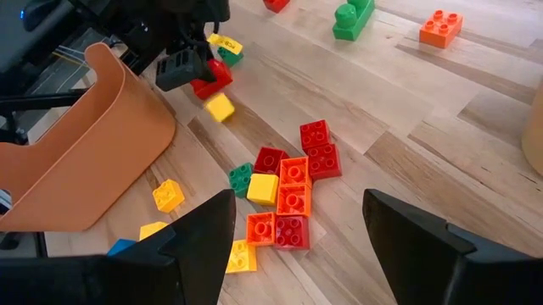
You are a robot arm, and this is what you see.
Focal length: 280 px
**From the middle of the image, which direction, left or right, should a sideways sweep go so that it reaches the border having never met the tan plastic bin at [69, 174]?**
right

**Viewing this photo on a small screen that starts at the top and scrolls down, which of the small red plastic brick at [291, 224] or the small green plastic brick at [353, 12] comes into view last?**
the small red plastic brick

**Measuring x from the photo's centre, increasing to the right, is the small green plastic brick at [353, 12]'s horizontal error positive or negative?**
positive

**Hit the small green plastic brick at [353, 12] from its left side, as seen in the image: would it move toward the picture's middle?**
no

